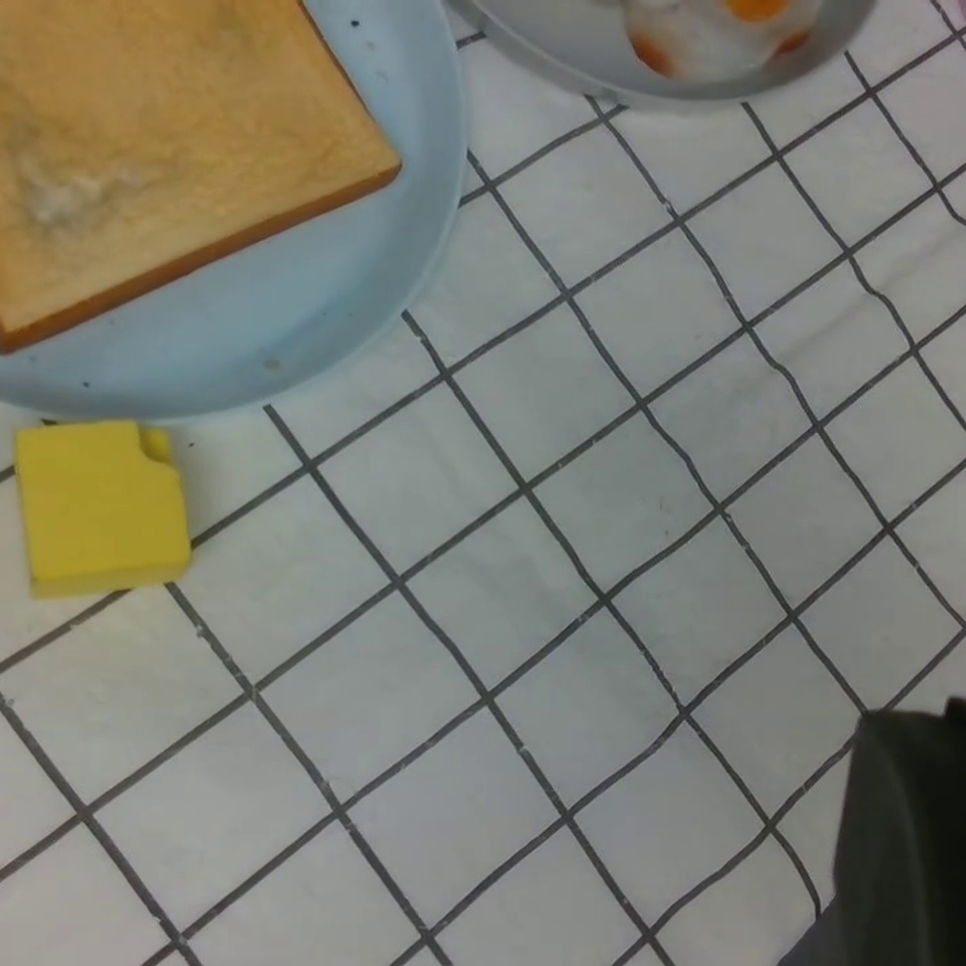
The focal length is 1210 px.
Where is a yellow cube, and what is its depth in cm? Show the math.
Pixel: (97, 474)
Opposite edges: (92, 424), (113, 589)
Apparent size = √((113 − 92)² + (589 − 424)²) = 166 px
Physical size ≈ 4.0 cm
Depth = focal length × physical size / apparent size = 1210 × 4.0 / 166 = 29.2 cm
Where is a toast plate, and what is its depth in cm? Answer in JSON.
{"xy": [199, 350], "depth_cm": 33.6}
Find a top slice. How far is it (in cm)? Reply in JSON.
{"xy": [121, 132], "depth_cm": 32.0}
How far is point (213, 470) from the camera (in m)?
0.33
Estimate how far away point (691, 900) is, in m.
0.34
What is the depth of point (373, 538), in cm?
34.0
